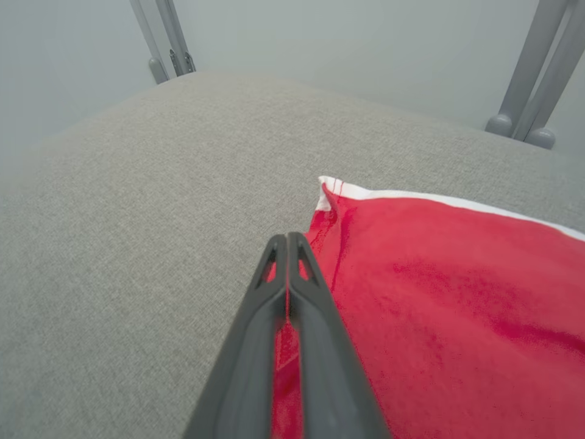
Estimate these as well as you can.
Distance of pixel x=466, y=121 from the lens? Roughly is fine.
60 centimeters
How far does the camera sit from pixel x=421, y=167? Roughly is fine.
26 centimeters
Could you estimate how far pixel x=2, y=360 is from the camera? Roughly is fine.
20 centimeters
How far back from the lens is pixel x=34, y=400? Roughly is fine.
17 centimeters
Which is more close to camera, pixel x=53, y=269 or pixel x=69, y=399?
pixel x=69, y=399
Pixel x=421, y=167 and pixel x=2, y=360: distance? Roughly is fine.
36 centimeters
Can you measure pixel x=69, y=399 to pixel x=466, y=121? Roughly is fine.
71 centimeters
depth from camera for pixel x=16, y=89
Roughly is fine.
74 centimeters
